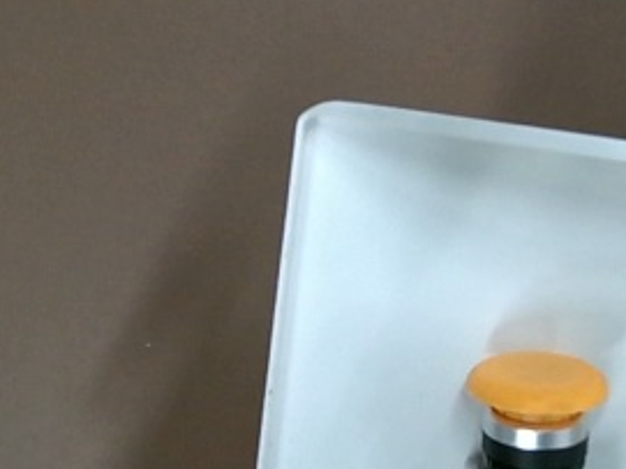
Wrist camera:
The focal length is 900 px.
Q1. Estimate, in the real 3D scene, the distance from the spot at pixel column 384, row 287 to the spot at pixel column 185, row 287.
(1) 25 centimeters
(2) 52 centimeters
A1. 1

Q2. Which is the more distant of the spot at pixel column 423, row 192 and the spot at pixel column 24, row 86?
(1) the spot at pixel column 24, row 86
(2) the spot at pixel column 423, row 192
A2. 1

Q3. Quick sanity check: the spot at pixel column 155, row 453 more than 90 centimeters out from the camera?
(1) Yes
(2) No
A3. 2

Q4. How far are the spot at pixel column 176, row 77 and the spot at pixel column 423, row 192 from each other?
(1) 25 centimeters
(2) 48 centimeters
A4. 1

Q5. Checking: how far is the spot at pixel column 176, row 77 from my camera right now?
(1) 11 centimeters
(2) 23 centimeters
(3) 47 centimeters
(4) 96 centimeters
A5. 3

